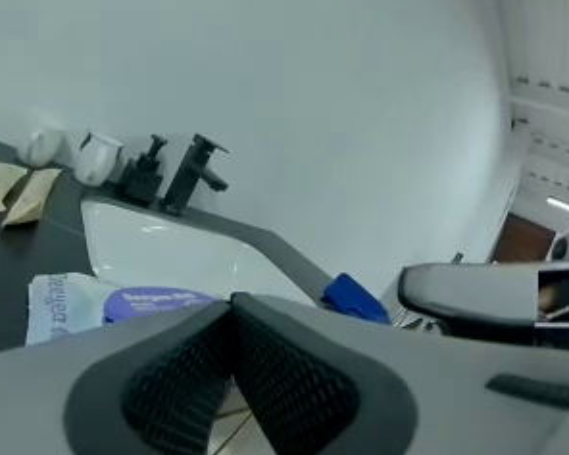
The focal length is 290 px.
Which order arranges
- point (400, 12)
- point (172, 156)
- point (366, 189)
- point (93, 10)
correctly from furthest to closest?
point (366, 189)
point (400, 12)
point (172, 156)
point (93, 10)

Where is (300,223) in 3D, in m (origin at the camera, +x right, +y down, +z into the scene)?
(0.057, -0.012, 1.026)

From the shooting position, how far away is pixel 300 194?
95.3 cm

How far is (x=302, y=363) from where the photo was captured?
0.080m

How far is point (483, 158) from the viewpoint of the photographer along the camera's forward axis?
2.404 metres

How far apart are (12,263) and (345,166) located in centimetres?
100.3

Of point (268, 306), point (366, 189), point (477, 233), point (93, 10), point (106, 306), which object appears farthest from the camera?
point (477, 233)

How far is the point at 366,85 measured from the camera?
3.048 feet

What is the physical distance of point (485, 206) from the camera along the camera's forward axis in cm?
322.1

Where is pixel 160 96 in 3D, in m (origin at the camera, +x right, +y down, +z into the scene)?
(-0.249, -0.263, 0.510)

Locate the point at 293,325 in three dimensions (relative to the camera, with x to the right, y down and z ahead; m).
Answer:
(0.003, 0.032, 0.095)

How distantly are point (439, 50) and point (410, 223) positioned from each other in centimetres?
96.4

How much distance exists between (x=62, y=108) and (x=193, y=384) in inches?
21.53

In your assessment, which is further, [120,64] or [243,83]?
[243,83]

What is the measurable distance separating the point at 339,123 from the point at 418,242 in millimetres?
1362

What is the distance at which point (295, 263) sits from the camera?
2.568 feet

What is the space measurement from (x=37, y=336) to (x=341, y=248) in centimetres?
121.5

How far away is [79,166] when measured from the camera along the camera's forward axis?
1.403 feet

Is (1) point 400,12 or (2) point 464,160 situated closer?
(1) point 400,12

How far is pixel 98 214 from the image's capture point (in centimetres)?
45.1

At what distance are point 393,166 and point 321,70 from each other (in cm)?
67.6

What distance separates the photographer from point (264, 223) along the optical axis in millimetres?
905

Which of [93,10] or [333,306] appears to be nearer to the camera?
[93,10]
